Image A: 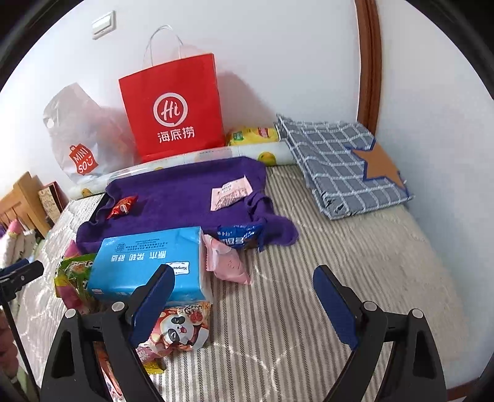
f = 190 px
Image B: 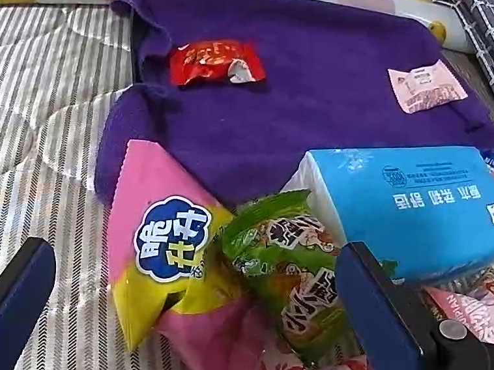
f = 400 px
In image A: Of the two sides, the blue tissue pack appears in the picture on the left.
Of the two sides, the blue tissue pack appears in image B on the right.
